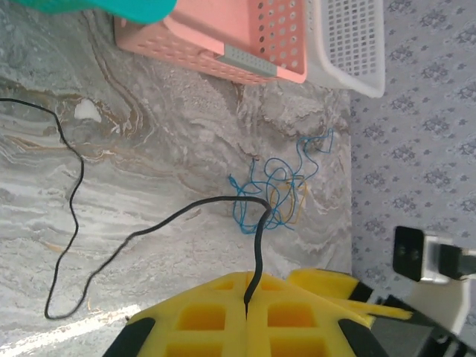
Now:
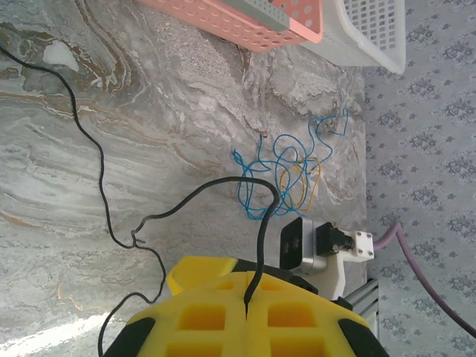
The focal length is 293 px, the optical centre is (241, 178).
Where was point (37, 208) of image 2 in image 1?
[71, 238]
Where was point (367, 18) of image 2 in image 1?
[350, 44]
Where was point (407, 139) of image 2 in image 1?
[390, 151]
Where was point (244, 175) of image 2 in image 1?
[237, 195]
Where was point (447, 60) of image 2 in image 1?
[425, 79]
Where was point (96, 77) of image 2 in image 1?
[115, 125]
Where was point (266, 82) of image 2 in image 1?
[258, 111]
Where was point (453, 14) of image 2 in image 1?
[430, 37]
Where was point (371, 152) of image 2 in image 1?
[357, 162]
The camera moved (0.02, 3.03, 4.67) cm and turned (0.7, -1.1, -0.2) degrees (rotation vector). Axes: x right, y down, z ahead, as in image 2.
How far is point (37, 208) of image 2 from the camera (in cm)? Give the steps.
Match in image 1: (71, 238)
Lens distortion: small
Corrected for the turn = (71, 238) rotated by (-0.7, 1.1, 0.2) degrees = (78, 240)
Disparity in x = 78 - 37 = 41 px
Pixels from centre = 78 - 241 = -163 px
Depth = (focal length * move right - pixels from centre * move ahead) / disparity = (293 * 0.02 - (-163) * 4.67) / 41 = (5.86 - (-761.21)) / 41 = 767.07 / 41 = 18.7 cm
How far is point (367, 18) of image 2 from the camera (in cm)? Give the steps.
Match in image 1: (350, 44)
Lens distortion: small
Corrected for the turn = (350, 44) rotated by (-0.7, 1.1, 0.2) degrees = (356, 48)
Disparity in y = 48 - 18 = 30 px
Pixels from centre = 48 - 178 = -130 px
Depth = (focal length * move down - pixels from centre * move ahead) / disparity = (293 * 3.03 - (-130) * 4.67) / 30 = (887.79 - (-607.1)) / 30 = 1494.89 / 30 = 49.8 cm
